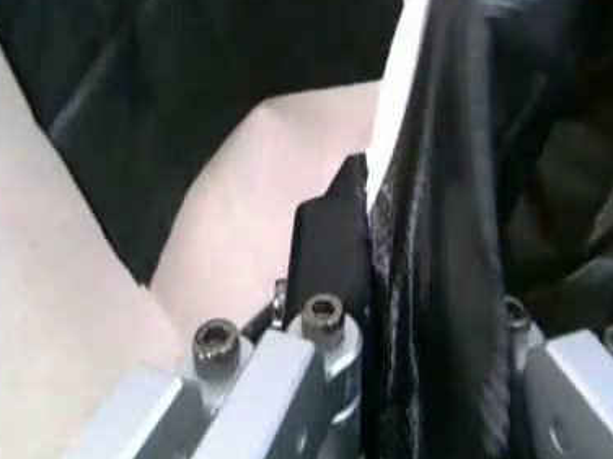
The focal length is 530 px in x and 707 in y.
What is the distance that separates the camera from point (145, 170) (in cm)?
37.8

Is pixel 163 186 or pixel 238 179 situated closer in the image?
pixel 163 186

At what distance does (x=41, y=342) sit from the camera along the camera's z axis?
0.431 metres

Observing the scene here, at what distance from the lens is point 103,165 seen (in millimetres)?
343

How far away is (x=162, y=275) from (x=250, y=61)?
0.535 feet

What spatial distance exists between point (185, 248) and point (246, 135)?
3.69 inches

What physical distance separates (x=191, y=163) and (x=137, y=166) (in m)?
0.059

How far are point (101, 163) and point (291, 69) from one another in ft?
0.579

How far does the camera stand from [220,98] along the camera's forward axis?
17.21 inches

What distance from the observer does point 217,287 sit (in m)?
0.521

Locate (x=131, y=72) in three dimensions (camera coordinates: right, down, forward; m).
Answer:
(-0.118, -0.080, 0.362)

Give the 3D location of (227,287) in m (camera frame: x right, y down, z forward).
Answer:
(-0.076, 0.042, 0.527)

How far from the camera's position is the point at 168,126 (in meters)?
0.396

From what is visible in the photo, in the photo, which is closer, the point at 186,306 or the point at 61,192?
the point at 61,192

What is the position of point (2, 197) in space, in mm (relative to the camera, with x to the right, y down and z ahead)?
(-209, -17, 376)

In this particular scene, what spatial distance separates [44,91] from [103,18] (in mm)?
57

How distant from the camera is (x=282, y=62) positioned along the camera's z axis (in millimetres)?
449

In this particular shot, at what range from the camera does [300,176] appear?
528 mm

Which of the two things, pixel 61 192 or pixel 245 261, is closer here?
pixel 61 192

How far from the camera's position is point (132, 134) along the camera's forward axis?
36.6 centimetres

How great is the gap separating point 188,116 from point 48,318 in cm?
16.1
